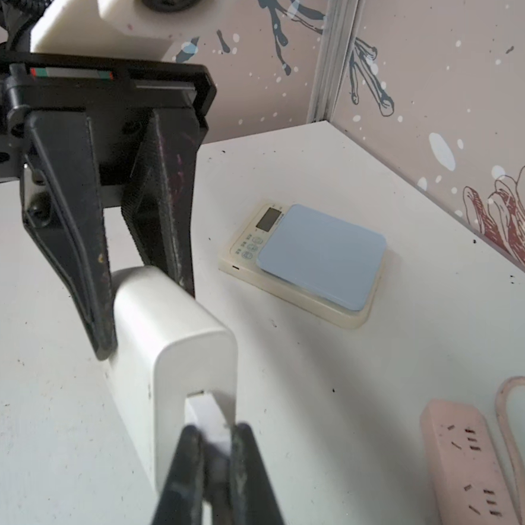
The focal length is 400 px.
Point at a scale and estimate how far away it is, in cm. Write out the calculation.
Location: (299, 253)
Endpoints: (237, 232), (376, 286)
Span in pixels = sqrt((376 - 237)^2 + (286 - 232)^2) = 149 px
Actual span: about 17.2 cm
Distance from the camera = focal length * actual span / span in pixels = 400 * 17.2 / 149 = 46.2 cm
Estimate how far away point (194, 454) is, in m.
0.082
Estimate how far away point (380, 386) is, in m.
0.383
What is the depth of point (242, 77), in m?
0.755
